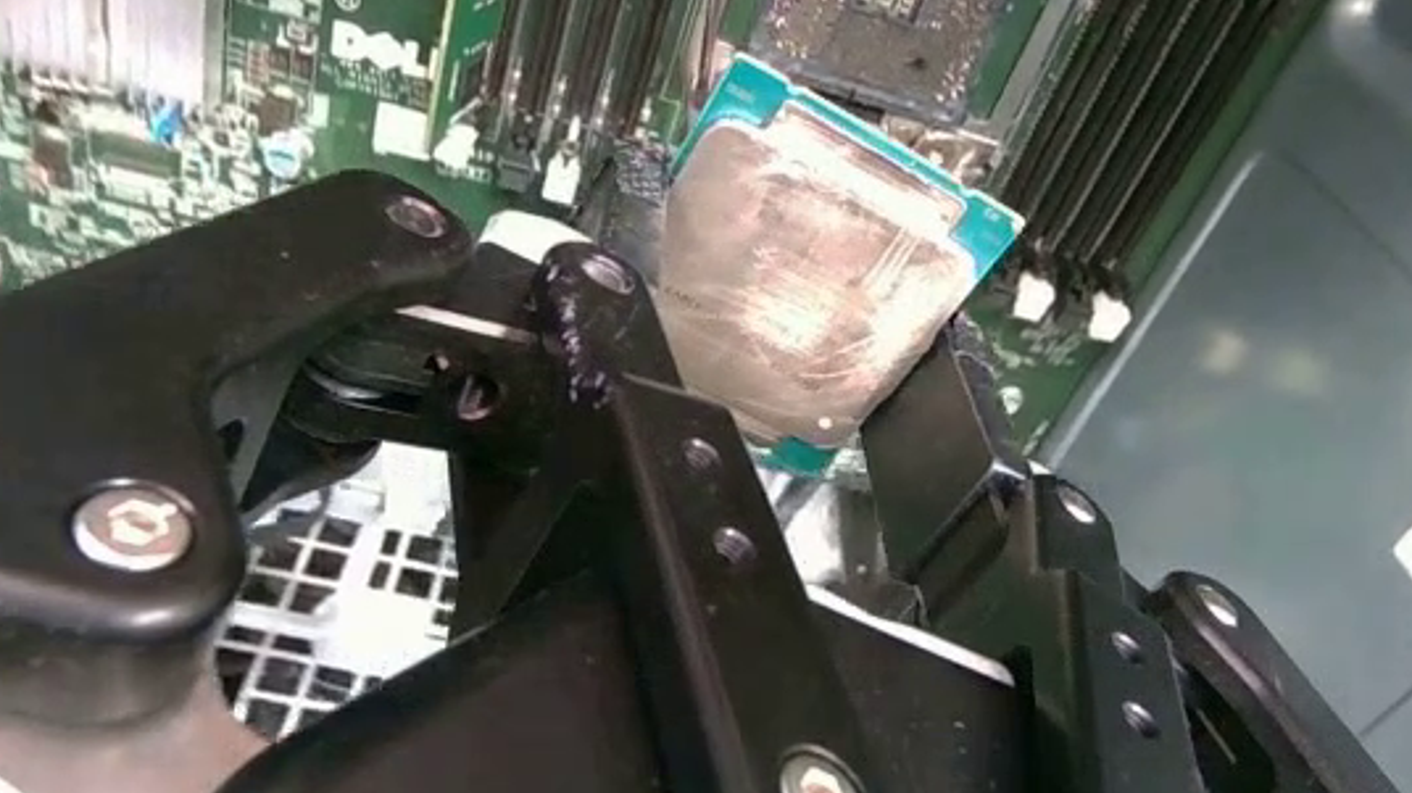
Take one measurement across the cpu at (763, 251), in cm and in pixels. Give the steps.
Real size ≈ 4.2 cm
Endpoints: (666, 193), (926, 349)
Size in the image = √((926 - 666)² + (349 - 193)²) = 303 px
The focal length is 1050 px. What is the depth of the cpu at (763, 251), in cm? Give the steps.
Distance = focal length · real size / size in the image = 1050 · 4.2 / 303 = 14.6 cm
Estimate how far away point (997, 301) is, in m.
0.268
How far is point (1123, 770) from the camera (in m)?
0.078
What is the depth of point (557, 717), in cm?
6.6
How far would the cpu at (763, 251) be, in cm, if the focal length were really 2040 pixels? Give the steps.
Distance = focal length · real size / size in the image = 2040 · 4.2 / 303 = 28.3 cm
